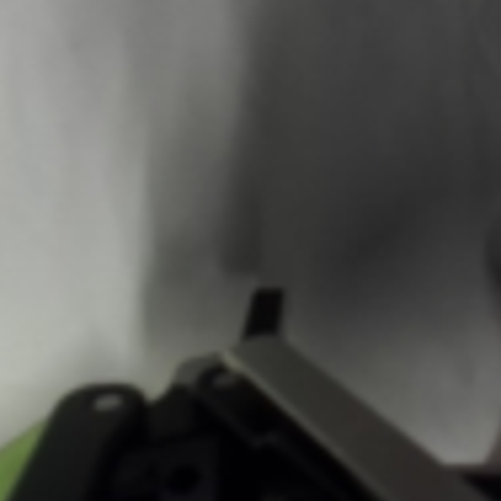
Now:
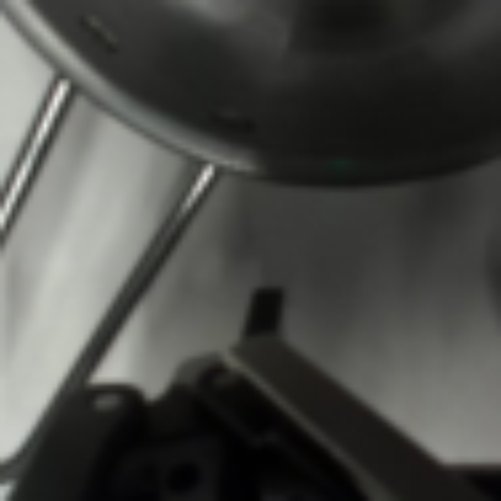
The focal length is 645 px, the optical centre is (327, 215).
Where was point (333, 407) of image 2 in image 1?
on the gripper
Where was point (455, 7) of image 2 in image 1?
out of view
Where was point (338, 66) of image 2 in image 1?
out of view
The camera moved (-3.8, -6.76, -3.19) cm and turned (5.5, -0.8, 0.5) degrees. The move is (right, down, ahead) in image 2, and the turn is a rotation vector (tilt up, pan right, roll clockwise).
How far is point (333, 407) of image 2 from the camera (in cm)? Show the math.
Match in image 1: it moves with the camera, so can't triangulate
Estimated depth ≈ 9.3 cm
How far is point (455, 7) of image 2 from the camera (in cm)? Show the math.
Match in image 1: out of view, so can't triangulate
Estimated depth ≈ 14.8 cm
